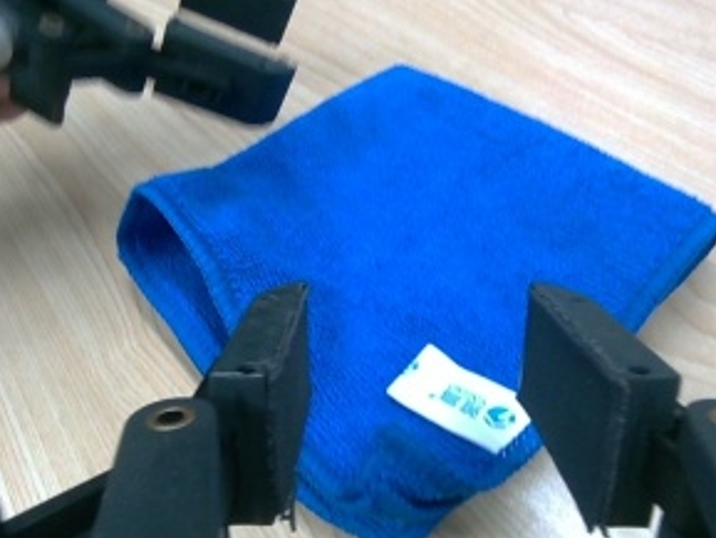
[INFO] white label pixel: (x=459, y=415)
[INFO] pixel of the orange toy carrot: Not in view.
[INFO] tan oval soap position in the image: Tan oval soap not found.
